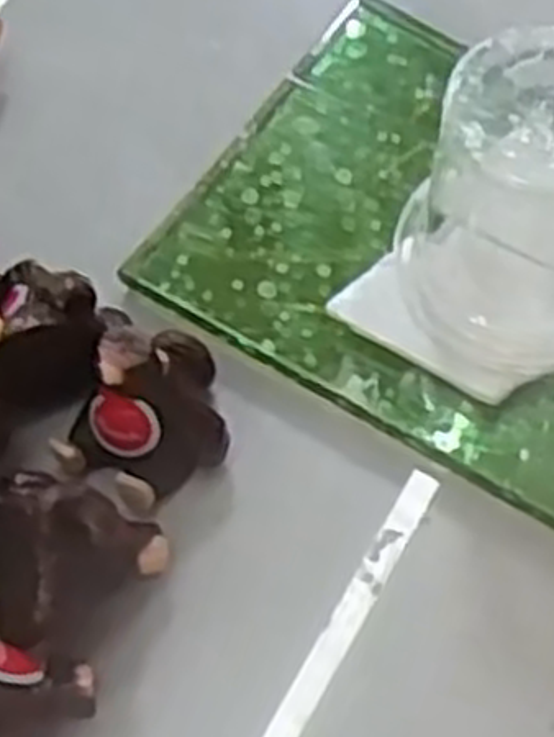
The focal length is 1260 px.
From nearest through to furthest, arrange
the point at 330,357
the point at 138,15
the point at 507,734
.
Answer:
1. the point at 507,734
2. the point at 330,357
3. the point at 138,15

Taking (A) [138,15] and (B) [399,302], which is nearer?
(B) [399,302]

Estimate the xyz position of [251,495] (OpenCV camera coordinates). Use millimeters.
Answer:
(-4, 19, 185)

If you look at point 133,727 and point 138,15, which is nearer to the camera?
point 133,727

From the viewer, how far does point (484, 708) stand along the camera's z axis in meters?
0.168

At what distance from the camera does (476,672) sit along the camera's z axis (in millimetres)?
170

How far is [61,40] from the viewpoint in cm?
22.7

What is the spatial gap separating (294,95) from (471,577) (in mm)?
86

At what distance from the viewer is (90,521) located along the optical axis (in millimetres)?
164

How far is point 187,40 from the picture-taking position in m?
0.227

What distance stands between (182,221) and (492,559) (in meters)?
0.072

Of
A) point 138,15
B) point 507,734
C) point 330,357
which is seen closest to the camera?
point 507,734

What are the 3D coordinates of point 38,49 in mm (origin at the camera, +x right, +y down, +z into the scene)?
(-42, -56, 226)

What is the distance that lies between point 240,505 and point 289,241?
43mm

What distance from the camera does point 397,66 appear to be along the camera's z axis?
21.2 cm

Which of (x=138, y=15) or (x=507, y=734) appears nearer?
(x=507, y=734)

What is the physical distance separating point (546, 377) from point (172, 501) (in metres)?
0.058

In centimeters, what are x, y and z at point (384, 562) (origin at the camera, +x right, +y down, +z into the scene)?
(1.5, 2.8, 17.8)

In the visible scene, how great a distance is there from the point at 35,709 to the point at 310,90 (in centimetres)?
11.0

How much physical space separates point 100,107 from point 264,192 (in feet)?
0.124

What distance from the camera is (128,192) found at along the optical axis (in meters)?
0.211

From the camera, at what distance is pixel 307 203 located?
0.202 meters

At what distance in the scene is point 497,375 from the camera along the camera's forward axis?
18.2 centimetres
